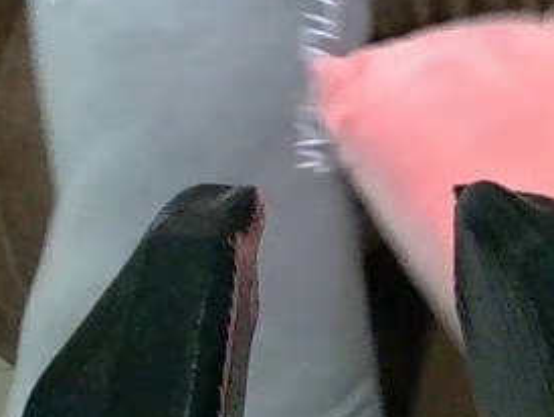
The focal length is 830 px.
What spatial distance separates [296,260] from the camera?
50.7cm

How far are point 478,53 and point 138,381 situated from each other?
48.9 centimetres

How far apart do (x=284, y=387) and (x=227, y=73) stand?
192 millimetres

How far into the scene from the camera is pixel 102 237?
0.513 m

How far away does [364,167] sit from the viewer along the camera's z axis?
507mm

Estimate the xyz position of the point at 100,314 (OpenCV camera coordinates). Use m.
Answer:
(-0.016, 0.010, 0.077)

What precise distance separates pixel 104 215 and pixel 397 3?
31.9 cm

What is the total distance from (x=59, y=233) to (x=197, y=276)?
48.0 centimetres

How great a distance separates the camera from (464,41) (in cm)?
52.8

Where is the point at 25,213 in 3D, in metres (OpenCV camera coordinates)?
(-0.183, 0.003, 0.604)

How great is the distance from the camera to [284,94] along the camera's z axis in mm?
514

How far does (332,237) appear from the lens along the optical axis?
527 mm

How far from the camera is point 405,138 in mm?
494

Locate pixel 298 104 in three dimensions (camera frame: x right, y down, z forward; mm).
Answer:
(14, -66, 517)

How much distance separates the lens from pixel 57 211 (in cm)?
53.5

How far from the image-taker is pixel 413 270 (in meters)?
0.480
